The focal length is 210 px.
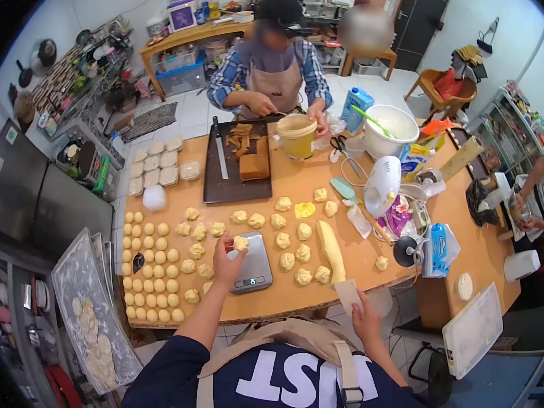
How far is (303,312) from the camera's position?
1.20m

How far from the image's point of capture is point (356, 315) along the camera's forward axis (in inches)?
17.12

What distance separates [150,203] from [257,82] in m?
0.64

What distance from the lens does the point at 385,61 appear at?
2.16 m

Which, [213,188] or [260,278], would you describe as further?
[213,188]

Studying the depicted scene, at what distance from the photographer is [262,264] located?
1.970ft

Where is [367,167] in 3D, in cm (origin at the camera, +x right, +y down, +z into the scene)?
(36.2, -14.3, 73.6)

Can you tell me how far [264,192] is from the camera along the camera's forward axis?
2.330 ft

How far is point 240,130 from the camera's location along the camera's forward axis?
0.81 meters

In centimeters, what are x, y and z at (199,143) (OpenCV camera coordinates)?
(-30.1, -24.8, 80.6)

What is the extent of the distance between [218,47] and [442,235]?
2.39 metres

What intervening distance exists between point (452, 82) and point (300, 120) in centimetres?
227.2

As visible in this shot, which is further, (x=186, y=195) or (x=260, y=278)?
(x=186, y=195)

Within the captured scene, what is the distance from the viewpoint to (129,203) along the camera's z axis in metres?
0.69

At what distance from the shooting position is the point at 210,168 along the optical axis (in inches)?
29.61

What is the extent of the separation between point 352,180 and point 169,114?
2028 mm

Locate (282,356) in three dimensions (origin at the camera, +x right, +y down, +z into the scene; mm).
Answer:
(10, 210, 234)

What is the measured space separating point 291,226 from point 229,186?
257 millimetres

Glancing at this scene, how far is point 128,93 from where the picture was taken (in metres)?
1.93

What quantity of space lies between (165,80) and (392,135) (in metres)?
2.31
